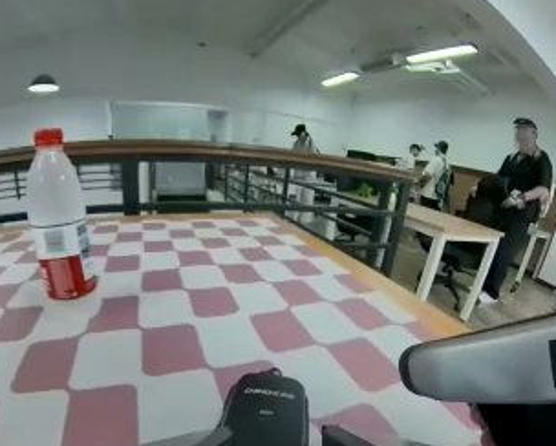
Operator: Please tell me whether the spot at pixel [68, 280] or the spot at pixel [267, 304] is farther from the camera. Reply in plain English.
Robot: Farther: the spot at pixel [267, 304]
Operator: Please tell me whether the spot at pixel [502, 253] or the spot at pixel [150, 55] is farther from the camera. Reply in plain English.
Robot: Farther: the spot at pixel [150, 55]
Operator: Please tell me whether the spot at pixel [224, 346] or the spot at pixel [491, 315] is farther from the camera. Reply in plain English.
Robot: Farther: the spot at pixel [491, 315]
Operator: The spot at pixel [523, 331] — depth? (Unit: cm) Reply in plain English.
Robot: The camera is 7.7 cm from the spot at pixel [523, 331].
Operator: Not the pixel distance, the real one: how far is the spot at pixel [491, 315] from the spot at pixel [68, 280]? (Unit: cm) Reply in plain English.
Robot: The distance is about 277.1 cm.
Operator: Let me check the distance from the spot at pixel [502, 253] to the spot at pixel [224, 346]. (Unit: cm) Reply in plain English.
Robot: About 271.7 cm.
